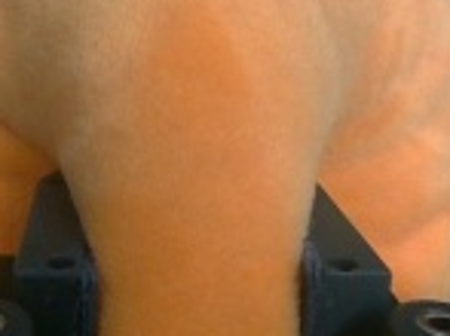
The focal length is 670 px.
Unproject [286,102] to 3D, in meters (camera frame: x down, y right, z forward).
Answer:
(-0.008, 0.007, 0.087)

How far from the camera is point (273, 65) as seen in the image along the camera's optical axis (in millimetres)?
87

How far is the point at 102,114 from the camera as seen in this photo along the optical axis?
85mm

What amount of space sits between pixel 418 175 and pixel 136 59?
0.07m

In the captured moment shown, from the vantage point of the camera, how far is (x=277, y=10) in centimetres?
8.8

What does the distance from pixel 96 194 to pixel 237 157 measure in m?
0.02

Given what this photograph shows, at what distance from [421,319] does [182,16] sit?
0.05 m

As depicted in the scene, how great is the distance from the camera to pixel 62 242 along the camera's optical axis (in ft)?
0.28

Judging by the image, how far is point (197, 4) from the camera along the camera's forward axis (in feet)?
0.28

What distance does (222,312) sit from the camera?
8.1 centimetres

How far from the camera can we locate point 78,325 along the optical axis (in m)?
0.08

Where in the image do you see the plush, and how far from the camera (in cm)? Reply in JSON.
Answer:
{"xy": [182, 139], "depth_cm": 8.3}

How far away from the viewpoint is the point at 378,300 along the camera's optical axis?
85 millimetres

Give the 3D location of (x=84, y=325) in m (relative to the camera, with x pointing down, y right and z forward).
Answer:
(0.020, -0.018, 0.080)
